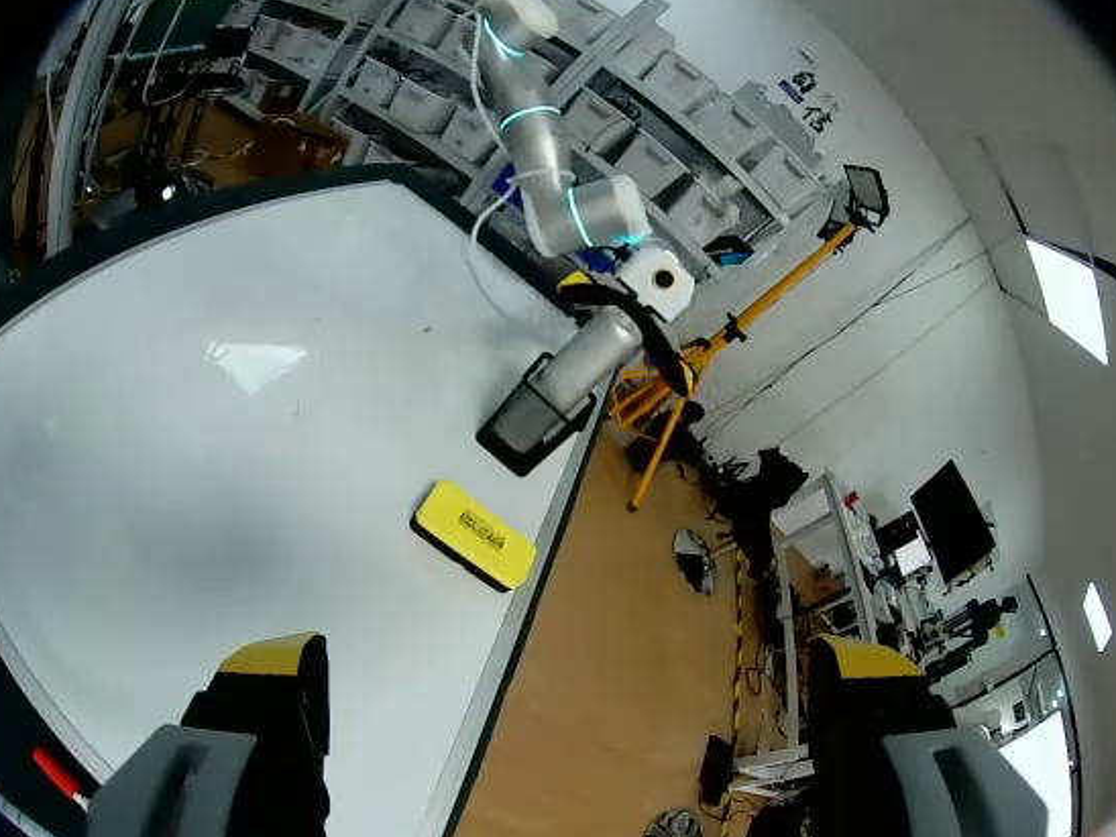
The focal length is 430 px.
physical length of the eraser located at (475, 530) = 11.4 centimetres.
